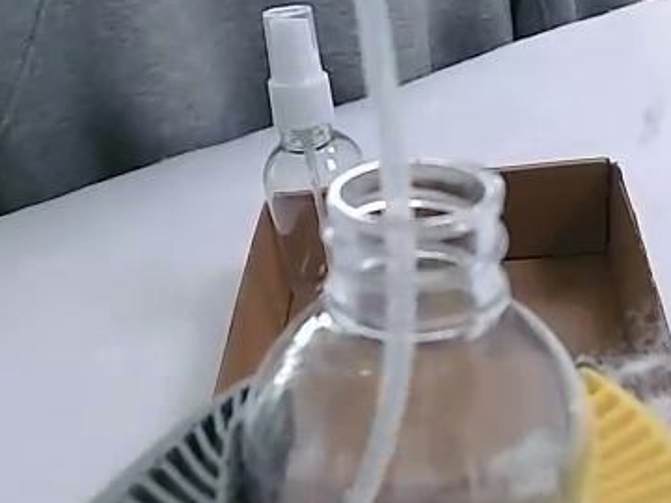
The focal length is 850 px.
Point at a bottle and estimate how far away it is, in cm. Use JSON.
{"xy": [483, 405], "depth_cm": 11.8}
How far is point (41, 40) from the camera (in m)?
0.483
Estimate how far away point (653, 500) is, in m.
0.117
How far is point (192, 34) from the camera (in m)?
0.505
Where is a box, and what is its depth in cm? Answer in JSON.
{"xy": [561, 246], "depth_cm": 40.7}
